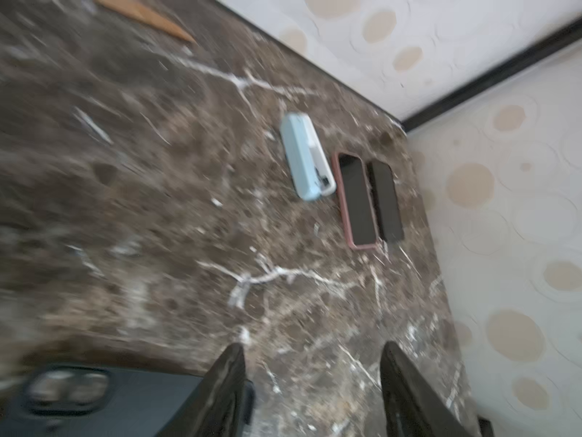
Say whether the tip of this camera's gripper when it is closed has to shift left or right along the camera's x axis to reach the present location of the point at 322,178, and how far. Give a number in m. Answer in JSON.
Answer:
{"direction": "right", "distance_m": 0.035}

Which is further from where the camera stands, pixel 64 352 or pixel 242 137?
pixel 242 137

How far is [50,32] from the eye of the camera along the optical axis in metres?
0.195

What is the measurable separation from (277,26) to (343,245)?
337mm

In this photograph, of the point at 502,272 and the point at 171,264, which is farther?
the point at 502,272

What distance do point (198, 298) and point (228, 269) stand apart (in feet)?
0.114

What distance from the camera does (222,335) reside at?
218mm

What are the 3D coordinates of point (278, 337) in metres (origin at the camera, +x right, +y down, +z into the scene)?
(-0.011, 0.113, 0.251)

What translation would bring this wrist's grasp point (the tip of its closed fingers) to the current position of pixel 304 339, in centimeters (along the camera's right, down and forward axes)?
(0.9, 7.4, 17.5)

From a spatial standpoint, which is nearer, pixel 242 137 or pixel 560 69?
pixel 242 137

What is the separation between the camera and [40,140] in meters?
0.177

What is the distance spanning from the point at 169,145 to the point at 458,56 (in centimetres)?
58.3

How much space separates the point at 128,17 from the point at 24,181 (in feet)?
0.539

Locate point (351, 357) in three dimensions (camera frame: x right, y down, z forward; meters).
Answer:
(0.078, 0.166, 0.307)

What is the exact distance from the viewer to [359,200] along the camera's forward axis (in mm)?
389

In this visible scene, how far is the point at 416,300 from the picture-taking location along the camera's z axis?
0.452m

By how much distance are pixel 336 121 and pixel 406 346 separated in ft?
1.225

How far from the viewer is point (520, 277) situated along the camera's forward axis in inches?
19.72

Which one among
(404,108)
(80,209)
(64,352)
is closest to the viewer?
(64,352)

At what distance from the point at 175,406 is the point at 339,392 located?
0.181m

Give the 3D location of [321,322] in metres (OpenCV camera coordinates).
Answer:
(0.037, 0.116, 0.290)

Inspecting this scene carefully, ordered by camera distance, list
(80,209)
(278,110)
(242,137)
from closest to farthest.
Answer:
(80,209) < (242,137) < (278,110)

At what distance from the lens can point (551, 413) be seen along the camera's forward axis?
0.459 metres

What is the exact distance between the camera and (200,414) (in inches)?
2.54

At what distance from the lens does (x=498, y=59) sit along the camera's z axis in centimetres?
50.0

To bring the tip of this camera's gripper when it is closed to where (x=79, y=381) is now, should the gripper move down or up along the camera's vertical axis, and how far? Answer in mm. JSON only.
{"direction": "down", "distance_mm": 42}

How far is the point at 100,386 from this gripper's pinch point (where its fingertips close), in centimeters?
15.3
